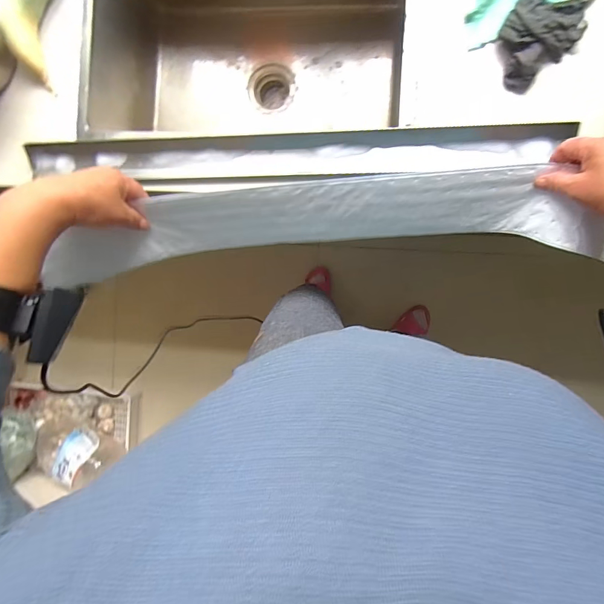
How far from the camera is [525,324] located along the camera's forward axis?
1.147 metres

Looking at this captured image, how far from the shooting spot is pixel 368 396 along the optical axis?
0.692ft

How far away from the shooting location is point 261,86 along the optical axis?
843mm

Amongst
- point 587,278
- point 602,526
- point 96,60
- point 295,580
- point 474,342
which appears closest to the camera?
point 295,580

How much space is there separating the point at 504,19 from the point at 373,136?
25.6 centimetres

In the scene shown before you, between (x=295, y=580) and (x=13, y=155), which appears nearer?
(x=295, y=580)

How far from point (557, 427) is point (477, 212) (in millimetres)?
337

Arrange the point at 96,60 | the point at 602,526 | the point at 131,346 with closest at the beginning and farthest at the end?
1. the point at 602,526
2. the point at 96,60
3. the point at 131,346

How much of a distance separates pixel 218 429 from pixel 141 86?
876 mm

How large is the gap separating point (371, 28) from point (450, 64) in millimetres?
297

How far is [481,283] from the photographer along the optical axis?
124.2cm

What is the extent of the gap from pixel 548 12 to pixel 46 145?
0.846 meters

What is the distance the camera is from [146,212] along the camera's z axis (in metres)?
0.470

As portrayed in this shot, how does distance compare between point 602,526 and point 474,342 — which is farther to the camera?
point 474,342

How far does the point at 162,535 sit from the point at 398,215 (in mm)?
422

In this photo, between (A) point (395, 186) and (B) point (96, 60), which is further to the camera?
(B) point (96, 60)

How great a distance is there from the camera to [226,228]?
50.6 centimetres

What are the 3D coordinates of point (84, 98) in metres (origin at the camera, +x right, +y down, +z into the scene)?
(-0.393, -0.370, 0.668)

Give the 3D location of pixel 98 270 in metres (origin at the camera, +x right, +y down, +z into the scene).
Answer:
(-0.263, -0.042, 0.493)

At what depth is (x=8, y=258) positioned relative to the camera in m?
0.324

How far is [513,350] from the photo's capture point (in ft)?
3.977

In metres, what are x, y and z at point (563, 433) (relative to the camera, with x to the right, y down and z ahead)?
(0.144, 0.072, 0.202)

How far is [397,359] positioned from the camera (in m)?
0.244
